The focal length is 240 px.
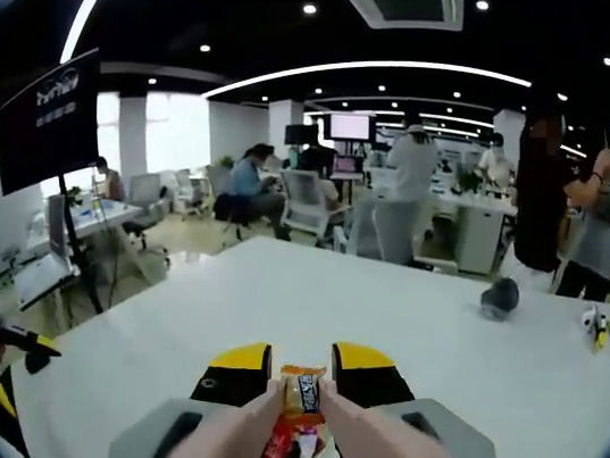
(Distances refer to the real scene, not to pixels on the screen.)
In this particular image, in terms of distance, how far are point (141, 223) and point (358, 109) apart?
5.68 metres

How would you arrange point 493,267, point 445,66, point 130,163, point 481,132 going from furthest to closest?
point 481,132, point 130,163, point 445,66, point 493,267

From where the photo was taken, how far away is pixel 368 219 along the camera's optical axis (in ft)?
4.69

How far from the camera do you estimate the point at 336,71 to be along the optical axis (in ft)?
13.41

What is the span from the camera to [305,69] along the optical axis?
11.120 ft

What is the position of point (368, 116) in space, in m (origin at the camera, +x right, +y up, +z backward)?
(0.729, 1.290, -2.477)

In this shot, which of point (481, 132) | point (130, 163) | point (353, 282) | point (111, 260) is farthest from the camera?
point (481, 132)

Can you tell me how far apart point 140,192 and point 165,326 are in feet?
8.31

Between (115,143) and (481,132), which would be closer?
(115,143)

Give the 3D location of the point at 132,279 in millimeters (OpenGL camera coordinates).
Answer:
(-1820, -521, -2022)

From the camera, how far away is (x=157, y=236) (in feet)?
10.34

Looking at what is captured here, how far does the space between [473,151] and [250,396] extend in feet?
20.72

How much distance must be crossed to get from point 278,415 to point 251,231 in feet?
10.21

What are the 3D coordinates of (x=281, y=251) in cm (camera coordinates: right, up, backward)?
(-9.6, -9.2, -96.7)

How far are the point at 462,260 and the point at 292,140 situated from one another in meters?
3.10

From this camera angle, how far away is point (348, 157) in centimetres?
271.2

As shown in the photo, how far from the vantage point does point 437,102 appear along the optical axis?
4696mm

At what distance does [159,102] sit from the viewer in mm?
3892

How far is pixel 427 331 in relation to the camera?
0.50 metres

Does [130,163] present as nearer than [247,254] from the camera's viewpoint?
No

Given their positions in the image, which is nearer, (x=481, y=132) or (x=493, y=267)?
(x=493, y=267)

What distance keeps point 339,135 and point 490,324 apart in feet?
8.13

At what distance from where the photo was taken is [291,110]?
18.628 feet
